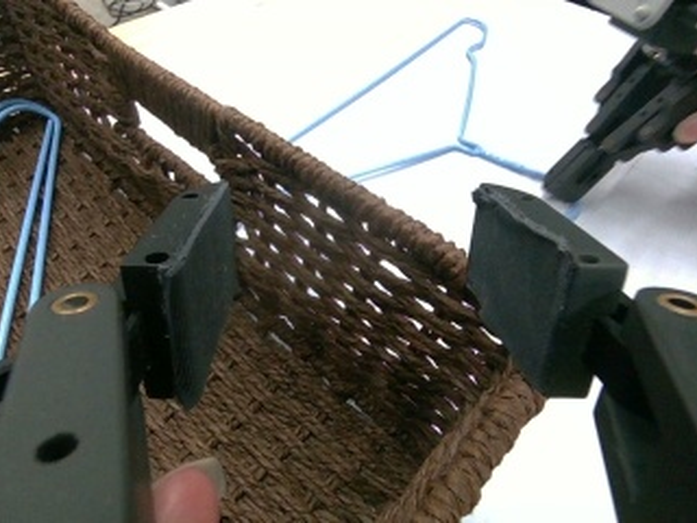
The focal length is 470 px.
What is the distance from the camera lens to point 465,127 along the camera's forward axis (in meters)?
0.385

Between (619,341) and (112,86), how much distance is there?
252 mm

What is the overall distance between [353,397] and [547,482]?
94mm

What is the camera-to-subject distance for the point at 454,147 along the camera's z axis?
0.368 metres

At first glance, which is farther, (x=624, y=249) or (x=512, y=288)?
(x=624, y=249)

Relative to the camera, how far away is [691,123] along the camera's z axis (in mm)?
275

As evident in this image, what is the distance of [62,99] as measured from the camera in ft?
0.979

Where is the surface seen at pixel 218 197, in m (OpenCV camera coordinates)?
(-0.028, -0.014, 0.101)

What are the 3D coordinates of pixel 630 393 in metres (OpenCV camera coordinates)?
(0.043, 0.020, 0.074)

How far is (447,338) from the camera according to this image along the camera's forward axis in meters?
0.157

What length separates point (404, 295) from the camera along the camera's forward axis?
0.162 m

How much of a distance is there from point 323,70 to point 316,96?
43 millimetres

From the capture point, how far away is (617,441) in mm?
74

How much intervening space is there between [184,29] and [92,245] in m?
0.314

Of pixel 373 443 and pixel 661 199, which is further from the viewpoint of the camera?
pixel 661 199

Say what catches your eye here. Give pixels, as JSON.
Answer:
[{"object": "free hanger", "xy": [467, 101]}]

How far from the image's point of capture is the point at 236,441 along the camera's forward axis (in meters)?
0.210

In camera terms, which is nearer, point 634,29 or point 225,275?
point 225,275
